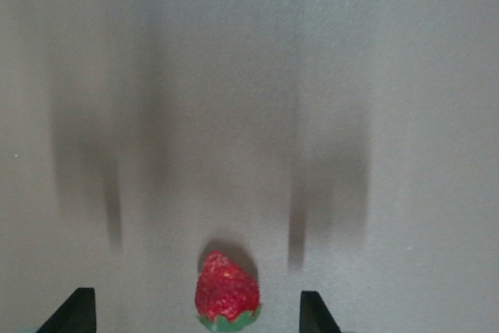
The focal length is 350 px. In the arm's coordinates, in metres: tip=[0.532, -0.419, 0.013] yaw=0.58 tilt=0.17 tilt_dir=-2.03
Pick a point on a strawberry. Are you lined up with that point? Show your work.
Strawberry: pixel (227, 291)
Going straight down, the gripper lands at: (198, 310)
Gap right in the image ≈ 0.015 m
Gap up in the image ≈ 0.013 m
Image right, in the arm's axes = (cos(yaw), sin(yaw)) = (cos(0.58), sin(0.58)) = (0.836, 0.548)
Image up, in the arm's axes = (-sin(yaw), cos(yaw)) = (-0.548, 0.836)
Move = gap right × image right + gap up × image up = 0.015 × (0.836, 0.548) + 0.013 × (-0.548, 0.836) = (0.005, 0.019) m
Goal = tip + move = (0.532, -0.419) + (0.005, 0.019) = (0.537, -0.400) m
Length of the move = √(0.005² + 0.019²) = 0.01965 m
Lined up (within 0.02 m)? 0.01965 < 0.02, so yes
